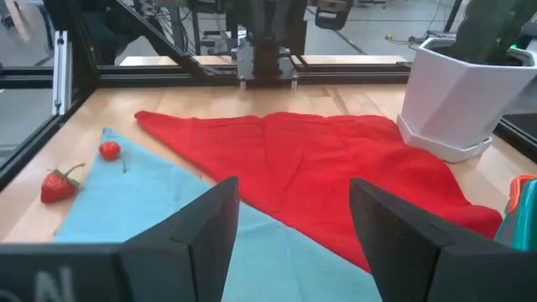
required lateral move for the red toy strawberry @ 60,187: left
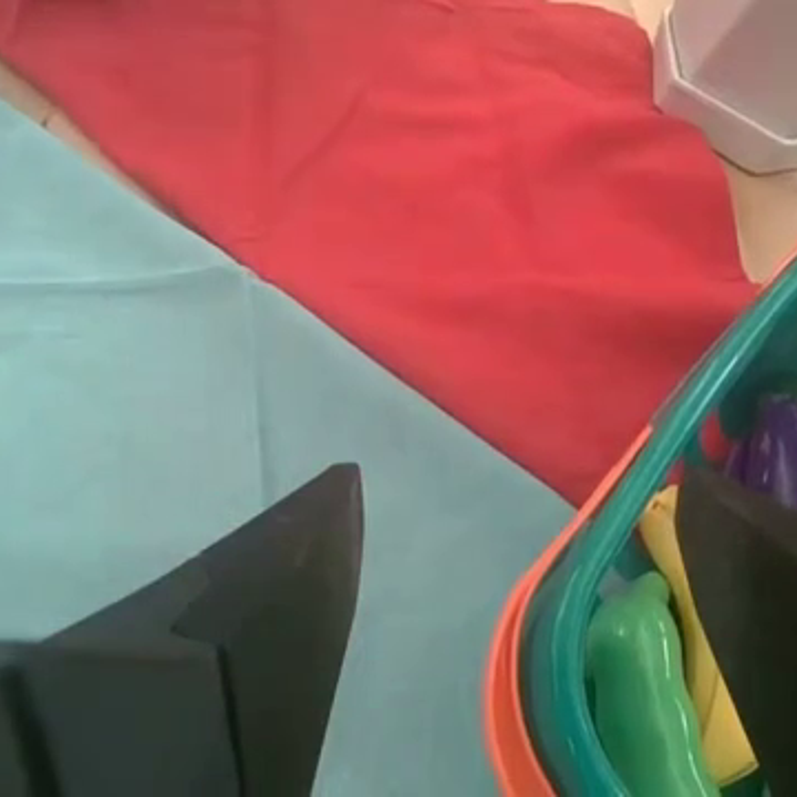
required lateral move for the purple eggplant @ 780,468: right
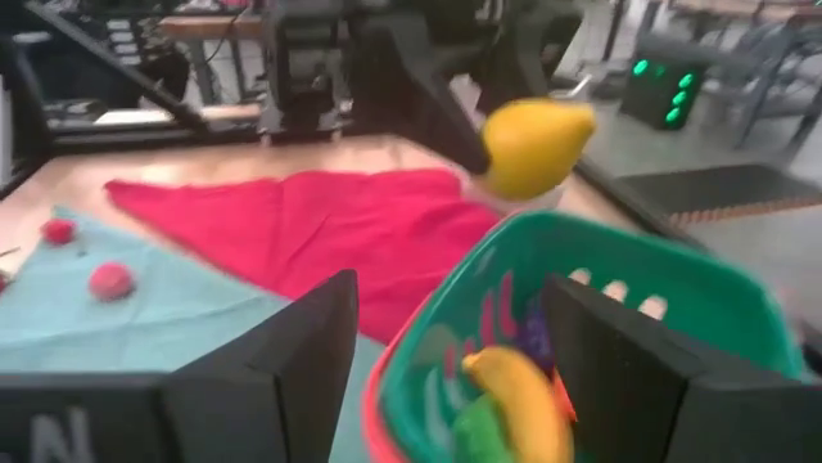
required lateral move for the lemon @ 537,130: right
